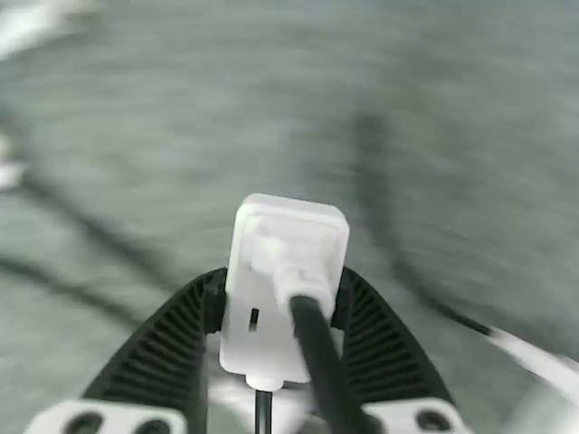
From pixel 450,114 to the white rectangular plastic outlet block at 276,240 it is 12 cm.
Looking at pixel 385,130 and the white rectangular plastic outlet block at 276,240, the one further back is pixel 385,130.
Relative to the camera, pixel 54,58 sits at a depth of 19 cm.
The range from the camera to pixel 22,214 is 19 cm.
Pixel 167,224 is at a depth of 19 cm.
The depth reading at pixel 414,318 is 19 cm.
